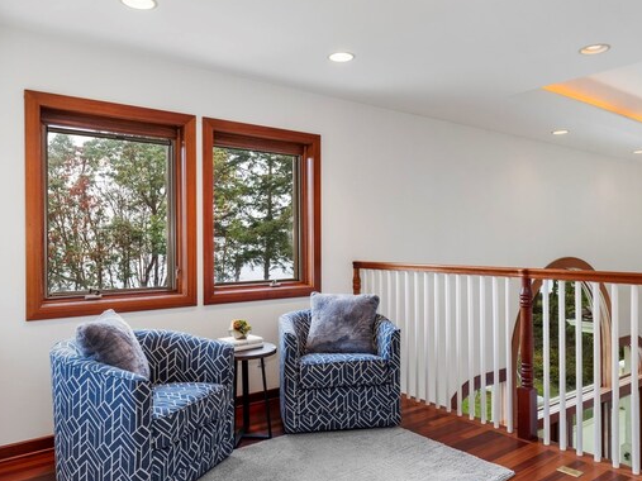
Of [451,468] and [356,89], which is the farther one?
[356,89]

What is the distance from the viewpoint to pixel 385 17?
2679 millimetres

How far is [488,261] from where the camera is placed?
5456mm

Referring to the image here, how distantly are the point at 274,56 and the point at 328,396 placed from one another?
7.27 ft

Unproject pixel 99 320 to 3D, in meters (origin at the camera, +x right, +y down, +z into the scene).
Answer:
(-1.10, 0.40, 2.50)

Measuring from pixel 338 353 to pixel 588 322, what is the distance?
507 centimetres

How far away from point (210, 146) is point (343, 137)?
1.25 m

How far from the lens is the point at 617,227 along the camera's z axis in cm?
708

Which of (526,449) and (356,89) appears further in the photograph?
(356,89)

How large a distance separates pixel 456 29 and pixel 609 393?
513cm

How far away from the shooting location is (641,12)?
258cm

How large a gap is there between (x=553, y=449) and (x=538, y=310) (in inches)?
139

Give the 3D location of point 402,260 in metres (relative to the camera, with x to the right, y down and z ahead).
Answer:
(0.77, 0.19, 4.68)

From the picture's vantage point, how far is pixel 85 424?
2.27m

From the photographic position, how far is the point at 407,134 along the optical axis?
15.6 ft

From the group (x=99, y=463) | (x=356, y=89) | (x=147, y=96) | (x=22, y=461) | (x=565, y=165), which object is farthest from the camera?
(x=565, y=165)

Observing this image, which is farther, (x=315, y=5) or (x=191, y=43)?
(x=191, y=43)

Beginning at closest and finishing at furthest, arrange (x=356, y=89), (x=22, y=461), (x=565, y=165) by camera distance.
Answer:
(x=22, y=461) < (x=356, y=89) < (x=565, y=165)

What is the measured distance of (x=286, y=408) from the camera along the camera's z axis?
311 centimetres

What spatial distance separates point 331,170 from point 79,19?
2.12 m

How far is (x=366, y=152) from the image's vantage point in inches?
175

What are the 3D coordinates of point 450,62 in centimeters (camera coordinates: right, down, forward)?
(88, -121, 337)

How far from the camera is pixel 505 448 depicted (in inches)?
114
